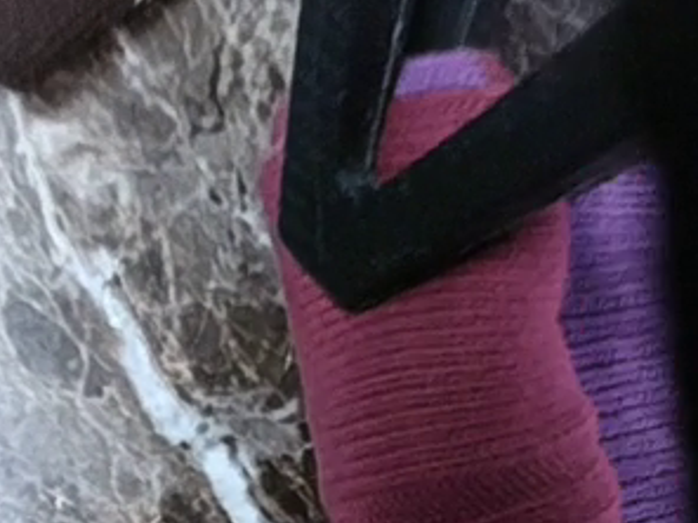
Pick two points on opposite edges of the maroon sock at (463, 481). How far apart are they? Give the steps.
True span ≈ 3.5 cm
Opposite edges: (326, 507), (604, 456)
Span in the image = sqrt((604 - 326)^2 + (507 - 456)^2) = 283 px
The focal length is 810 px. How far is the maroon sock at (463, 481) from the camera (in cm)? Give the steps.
Depth = focal length * true span / span in the image = 810 * 3.5 / 283 = 10.0 cm
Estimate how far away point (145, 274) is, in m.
0.115
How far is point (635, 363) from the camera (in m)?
0.124
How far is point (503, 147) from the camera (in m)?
0.077
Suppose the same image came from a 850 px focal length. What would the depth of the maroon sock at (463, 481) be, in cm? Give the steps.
Depth = focal length * true span / span in the image = 850 * 3.5 / 283 = 10.5 cm
